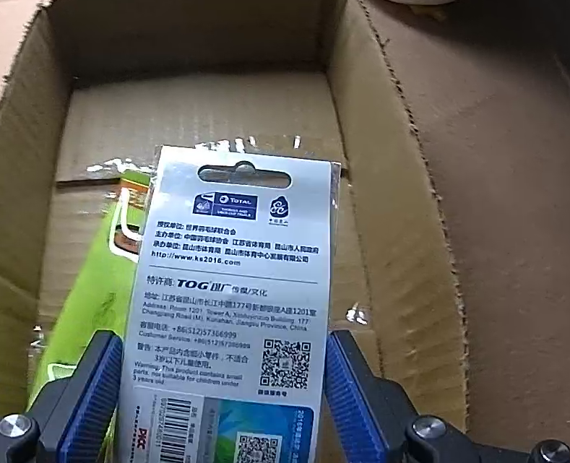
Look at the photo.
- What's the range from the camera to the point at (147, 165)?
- 0.220m
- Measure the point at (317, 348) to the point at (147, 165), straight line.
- 0.147m
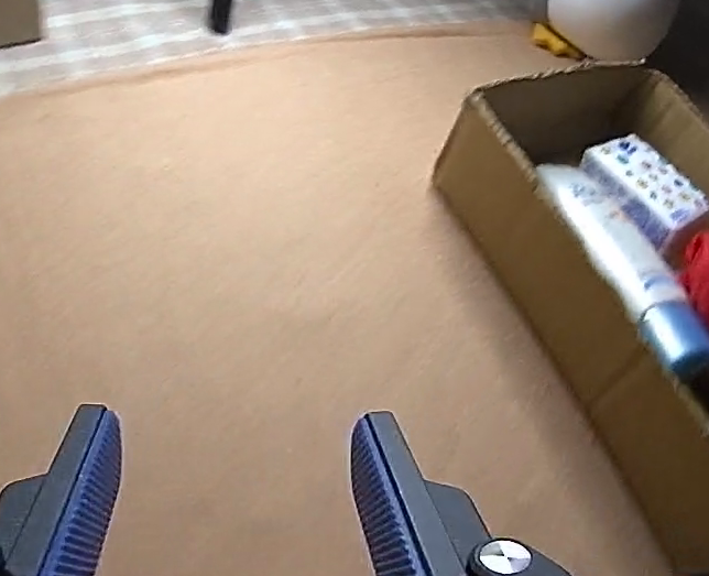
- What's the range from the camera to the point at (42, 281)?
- 0.273m
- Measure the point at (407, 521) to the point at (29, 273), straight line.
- 0.245m
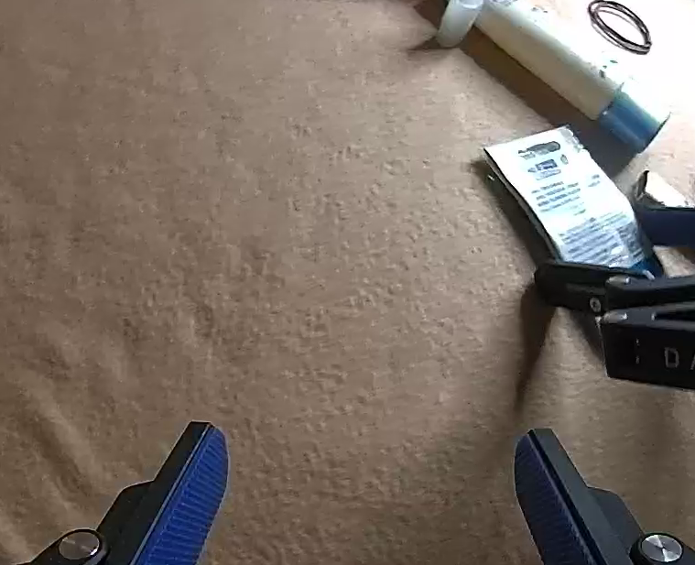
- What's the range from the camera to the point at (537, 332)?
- 0.207m
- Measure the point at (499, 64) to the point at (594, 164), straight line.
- 0.075m
